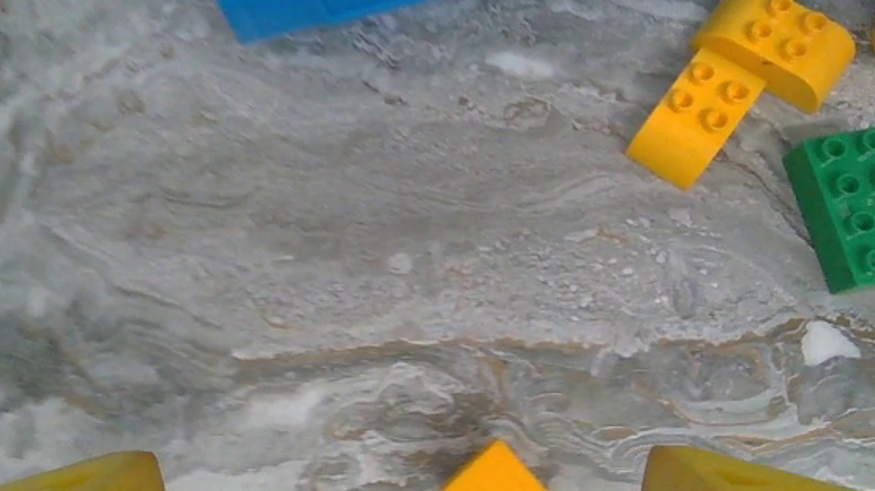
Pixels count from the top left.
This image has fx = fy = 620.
If tape were laid horizontally from the left edge of the picture, which would it reach only using more tape, the green brick seen at <836, 171> or the orange-yellow brick seen at <695, 116>?
Options: the green brick | the orange-yellow brick
the green brick
To bring the green brick seen at <836, 171> horizontally closer to the orange-yellow brick seen at <695, 116>, is moving it rightward in the image the wrong way?
Options: yes | no
yes
